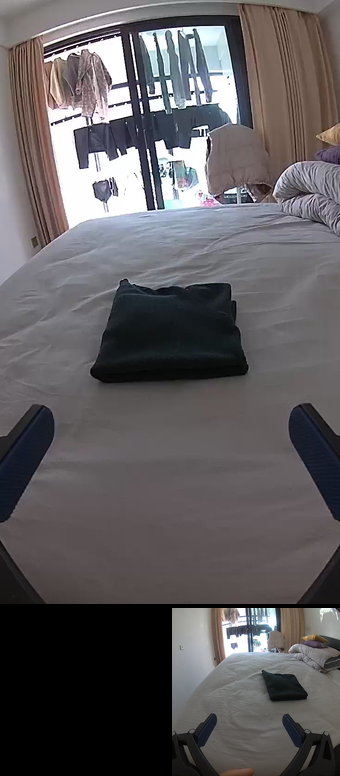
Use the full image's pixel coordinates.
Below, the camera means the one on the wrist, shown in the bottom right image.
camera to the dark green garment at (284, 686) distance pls It's 37.2 cm away.
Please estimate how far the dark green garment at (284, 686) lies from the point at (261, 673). Straight line: 26.9 cm.
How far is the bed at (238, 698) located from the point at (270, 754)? Approximately 28.1 cm.
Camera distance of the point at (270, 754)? That's 18.1 cm.
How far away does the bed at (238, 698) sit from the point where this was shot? Estimated at 38.0 cm.
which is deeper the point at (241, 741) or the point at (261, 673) The point at (261, 673), I'd say.
